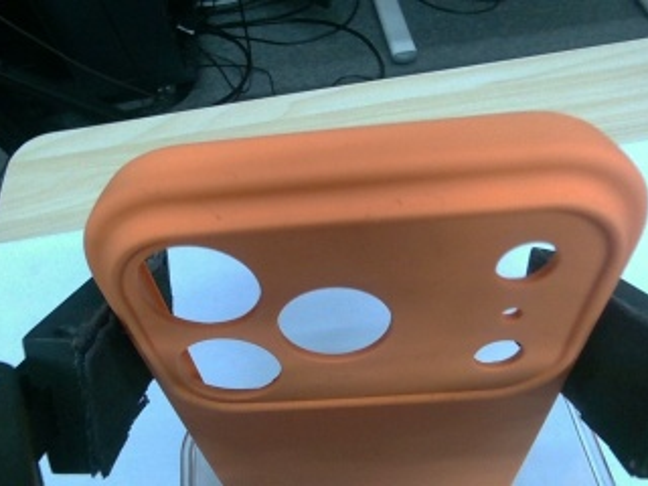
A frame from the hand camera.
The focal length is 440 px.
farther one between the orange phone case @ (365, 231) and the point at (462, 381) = point at (462, 381)
